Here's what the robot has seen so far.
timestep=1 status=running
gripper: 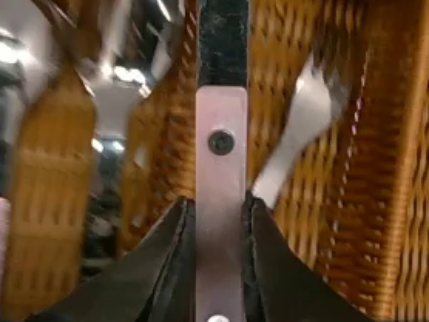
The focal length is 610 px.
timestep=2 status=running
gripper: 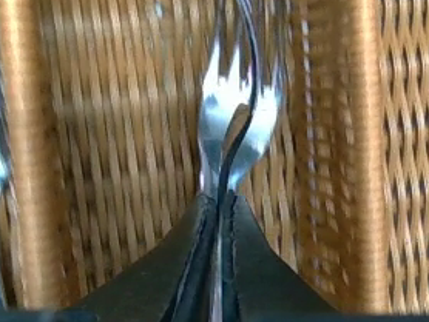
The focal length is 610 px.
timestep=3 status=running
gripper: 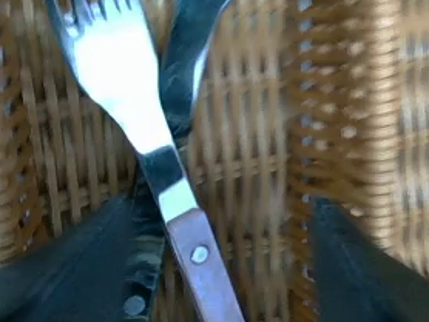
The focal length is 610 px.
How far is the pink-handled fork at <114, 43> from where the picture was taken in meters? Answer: 0.160m
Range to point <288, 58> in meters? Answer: 0.181m
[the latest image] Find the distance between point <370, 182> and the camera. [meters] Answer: 0.145m
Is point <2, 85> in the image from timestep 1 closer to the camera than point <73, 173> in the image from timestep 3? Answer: No
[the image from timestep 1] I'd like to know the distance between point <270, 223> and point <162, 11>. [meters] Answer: 0.130m
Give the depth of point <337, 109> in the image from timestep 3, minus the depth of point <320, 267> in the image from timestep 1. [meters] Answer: -0.114m
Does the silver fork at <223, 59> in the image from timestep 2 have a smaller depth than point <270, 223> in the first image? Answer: No
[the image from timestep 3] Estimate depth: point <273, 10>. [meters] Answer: 0.177m
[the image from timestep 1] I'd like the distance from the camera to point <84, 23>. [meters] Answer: 0.228m
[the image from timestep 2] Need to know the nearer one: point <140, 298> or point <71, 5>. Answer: Point <140, 298>
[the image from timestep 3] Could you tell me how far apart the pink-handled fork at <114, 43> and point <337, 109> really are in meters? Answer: 0.061m
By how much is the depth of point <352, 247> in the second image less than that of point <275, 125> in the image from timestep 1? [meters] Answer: 0.096m
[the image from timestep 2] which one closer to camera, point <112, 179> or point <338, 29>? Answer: Point <338, 29>
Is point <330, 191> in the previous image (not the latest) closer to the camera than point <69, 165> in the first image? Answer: Yes
